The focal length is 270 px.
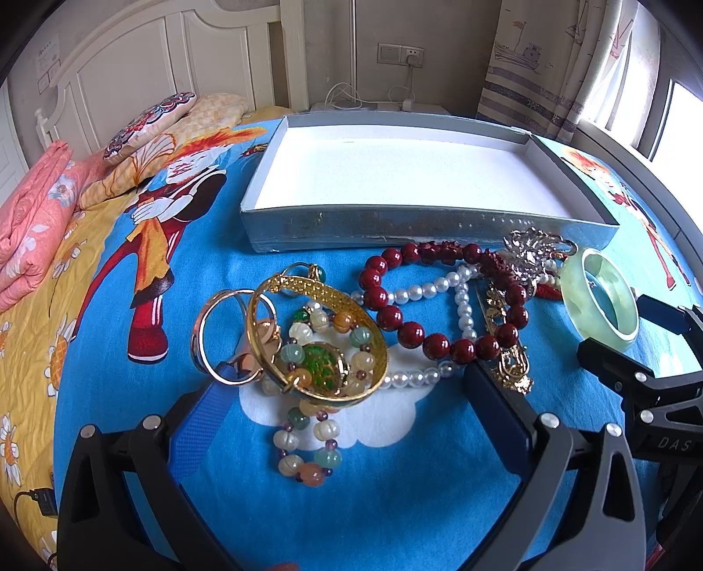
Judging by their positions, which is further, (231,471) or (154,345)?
(154,345)

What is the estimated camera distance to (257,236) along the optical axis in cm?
14.3

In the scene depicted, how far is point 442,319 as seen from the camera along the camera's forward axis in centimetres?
12.7

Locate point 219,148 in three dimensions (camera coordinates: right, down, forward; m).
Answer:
(-0.154, -0.166, 0.262)

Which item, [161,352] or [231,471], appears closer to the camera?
[231,471]

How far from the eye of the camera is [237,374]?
4.20 inches

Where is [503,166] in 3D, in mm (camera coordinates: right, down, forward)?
(158, -127, 227)

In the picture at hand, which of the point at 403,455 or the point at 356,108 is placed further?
the point at 356,108

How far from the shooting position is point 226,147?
262 millimetres

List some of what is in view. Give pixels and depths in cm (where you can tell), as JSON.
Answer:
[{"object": "silver brooch", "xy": [534, 248], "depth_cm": 12.9}, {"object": "empty grey box", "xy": [431, 231], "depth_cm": 14.4}, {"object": "mixed-bead bracelet", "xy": [308, 470]}, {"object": "dark red bead bracelet", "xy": [413, 332]}, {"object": "gold bangle", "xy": [281, 286]}, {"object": "pearl strand", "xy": [422, 290]}]

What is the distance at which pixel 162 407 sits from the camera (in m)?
0.100

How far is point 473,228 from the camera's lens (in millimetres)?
141

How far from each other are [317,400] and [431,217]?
4.14 inches

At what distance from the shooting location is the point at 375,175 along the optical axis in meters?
0.204

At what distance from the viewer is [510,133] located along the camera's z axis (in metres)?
0.238

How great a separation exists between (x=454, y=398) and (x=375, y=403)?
1.39 inches

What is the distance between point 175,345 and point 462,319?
147 millimetres

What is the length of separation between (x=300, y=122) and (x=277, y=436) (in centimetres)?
26.8
